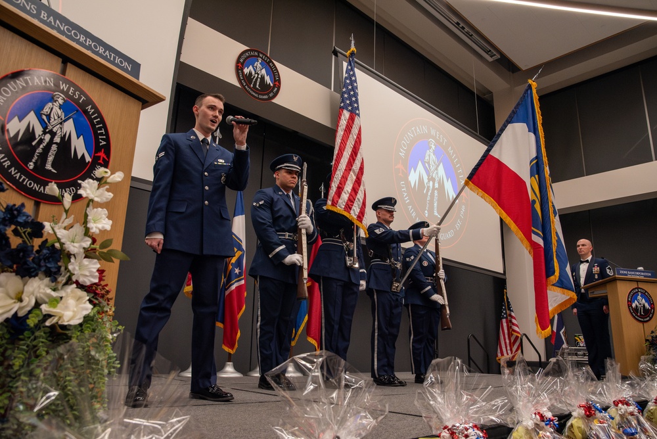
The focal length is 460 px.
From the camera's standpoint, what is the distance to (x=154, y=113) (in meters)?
2.75

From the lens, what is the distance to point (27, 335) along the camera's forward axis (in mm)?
691

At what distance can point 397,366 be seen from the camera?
5234mm

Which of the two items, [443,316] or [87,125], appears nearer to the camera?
[87,125]

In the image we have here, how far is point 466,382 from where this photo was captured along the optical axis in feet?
4.49

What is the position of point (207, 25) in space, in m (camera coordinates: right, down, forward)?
(-1.03, -1.64, 3.91)

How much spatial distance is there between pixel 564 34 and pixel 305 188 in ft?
17.8

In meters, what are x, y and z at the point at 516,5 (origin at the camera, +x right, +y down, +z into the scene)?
(2.31, -2.62, 5.66)

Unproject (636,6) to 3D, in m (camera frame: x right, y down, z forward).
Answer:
(3.75, -2.59, 5.62)

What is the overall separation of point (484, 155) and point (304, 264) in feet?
4.48

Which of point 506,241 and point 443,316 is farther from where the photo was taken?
point 506,241

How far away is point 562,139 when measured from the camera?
7520 mm

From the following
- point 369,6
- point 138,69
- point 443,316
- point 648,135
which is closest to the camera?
point 138,69

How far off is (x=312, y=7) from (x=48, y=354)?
5.05 m

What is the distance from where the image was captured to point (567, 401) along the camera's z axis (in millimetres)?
1570

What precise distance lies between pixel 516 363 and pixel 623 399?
468mm

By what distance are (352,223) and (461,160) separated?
120 inches

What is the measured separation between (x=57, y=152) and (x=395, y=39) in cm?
585

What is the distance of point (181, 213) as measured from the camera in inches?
72.2

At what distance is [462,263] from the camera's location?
5254 mm

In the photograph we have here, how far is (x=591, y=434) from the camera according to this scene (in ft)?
4.77

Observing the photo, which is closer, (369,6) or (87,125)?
(87,125)

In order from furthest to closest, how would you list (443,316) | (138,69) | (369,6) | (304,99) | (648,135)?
(648,135) → (369,6) → (304,99) → (443,316) → (138,69)
